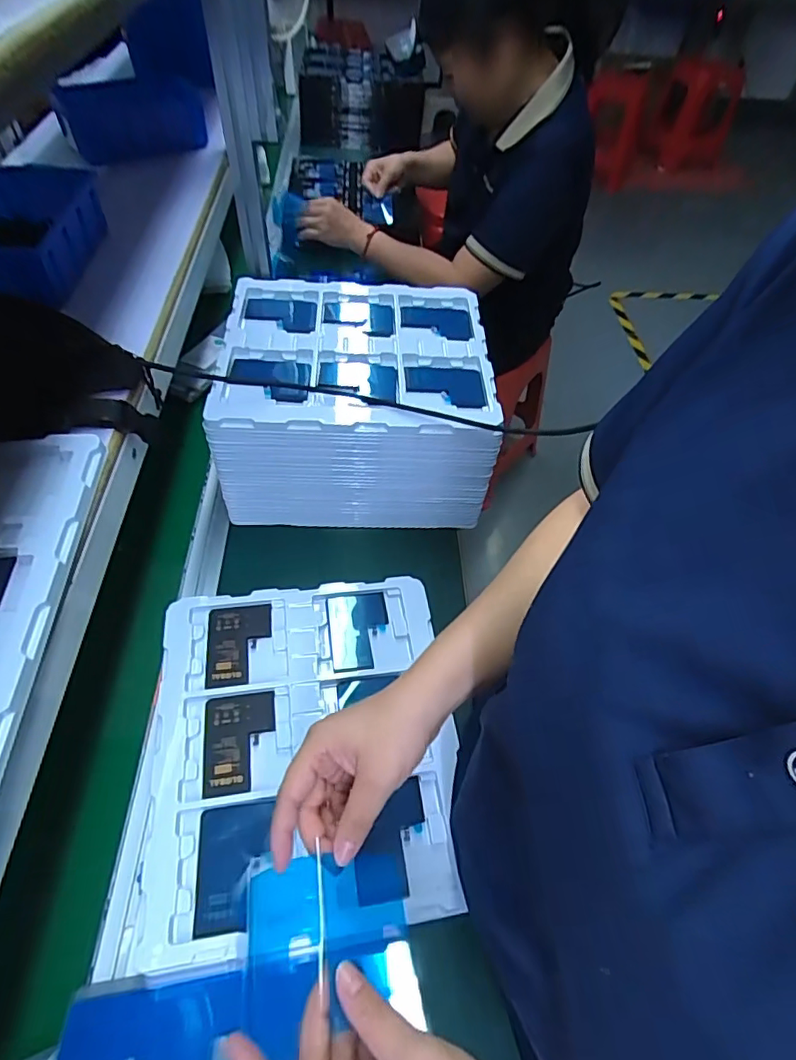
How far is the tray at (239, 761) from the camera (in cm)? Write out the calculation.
Opposite edges: (226, 597), (226, 959)
Actual span: about 34.9 cm
Span in the image = 959 - 597 = 362 px
Focal length: about 550 px
Depth = focal length * actual span / span in the image = 550 * 34.9 / 362 = 53.0 cm
